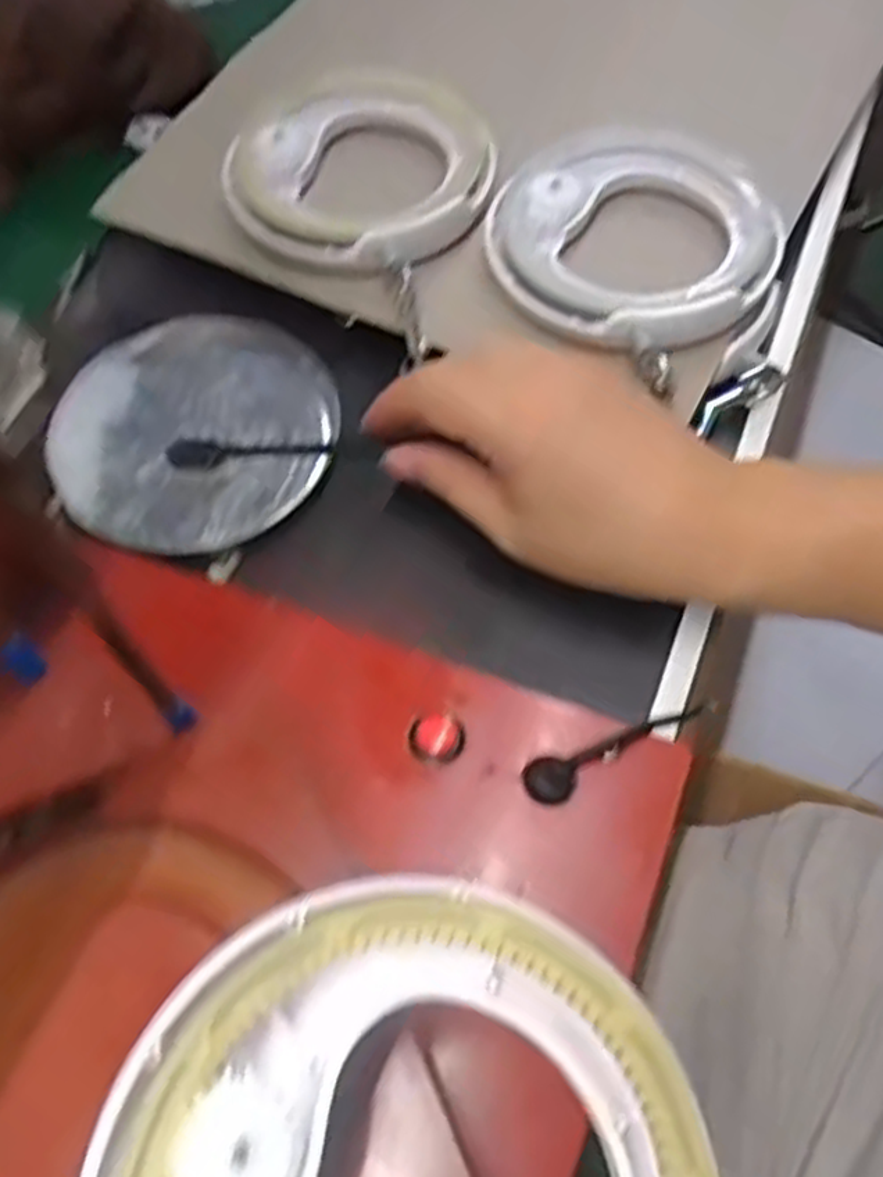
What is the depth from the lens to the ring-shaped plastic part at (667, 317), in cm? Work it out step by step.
Opposite edges: (483, 241), (786, 241)
Actual size across the view ≈ 14.2 cm
Apparent size = 786 − 483 = 303 px
Focal length ≈ 940 px
Depth = focal length × actual size / apparent size = 940 × 14.2 / 303 = 44.1 cm
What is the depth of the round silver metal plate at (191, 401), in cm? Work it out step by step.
Opposite edges: (45, 435), (339, 435)
Actual size across the view ≈ 13.7 cm
Apparent size = 339 − 45 = 294 px
Depth = focal length × actual size / apparent size = 940 × 13.7 / 294 = 43.8 cm
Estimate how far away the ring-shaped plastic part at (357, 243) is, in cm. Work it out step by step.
Opposite edges: (221, 171), (496, 171)
Actual size across the view ≈ 13.9 cm
Apparent size = 496 − 221 = 275 px
Depth = focal length × actual size / apparent size = 940 × 13.9 / 275 = 47.5 cm
